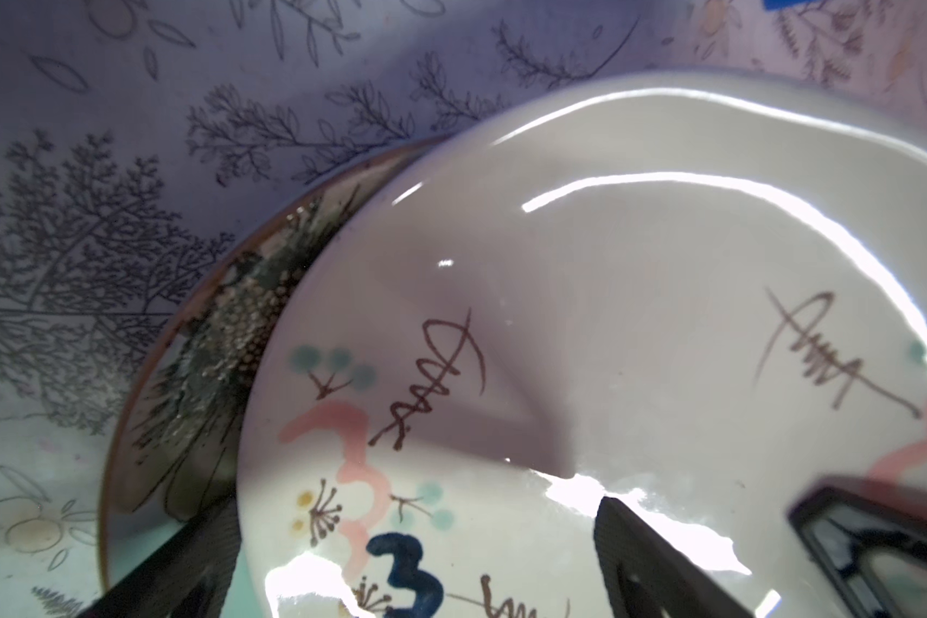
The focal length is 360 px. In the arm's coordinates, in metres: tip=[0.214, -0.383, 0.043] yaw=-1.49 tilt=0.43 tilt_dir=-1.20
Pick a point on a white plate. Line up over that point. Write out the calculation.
White plate: at (585, 266)
Going straight down, the gripper lands at: (396, 478)
Offset right in the image ≈ 0.047 m
Offset up in the image ≈ 0.057 m
Image right, in the arm's axes = (cos(yaw), sin(yaw)) = (cos(-1.49), sin(-1.49)) = (0.081, -0.997)
Image up, in the arm's axes = (-sin(yaw), cos(yaw)) = (0.997, 0.081)
Move = offset right × image right + offset up × image up = 0.047 × (0.081, -0.997) + 0.057 × (0.997, 0.081) = (0.061, -0.042) m
Target = tip + move = (0.214, -0.383) + (0.061, -0.042) = (0.275, -0.425) m
Length of the move = √(0.061² + (-0.042)²) = 0.074 m
Lined up to begin with (within 0.02 m)? 0.074 ≥ 0.02, so no
